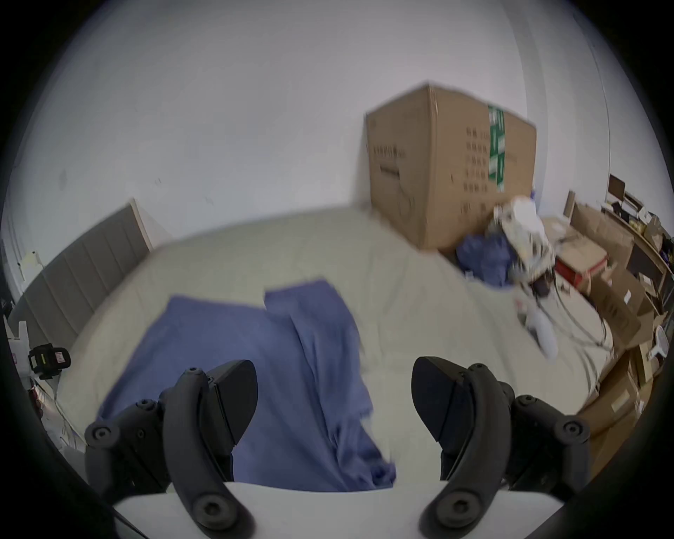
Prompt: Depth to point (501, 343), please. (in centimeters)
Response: 30.0 cm.

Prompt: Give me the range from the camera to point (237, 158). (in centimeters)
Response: 85.2 cm.

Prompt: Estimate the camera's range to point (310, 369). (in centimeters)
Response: 31.6 cm.

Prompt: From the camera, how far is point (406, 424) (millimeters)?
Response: 225 mm.

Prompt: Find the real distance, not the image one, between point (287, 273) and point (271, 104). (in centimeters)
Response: 87.5 cm.

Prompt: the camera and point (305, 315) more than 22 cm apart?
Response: Yes.

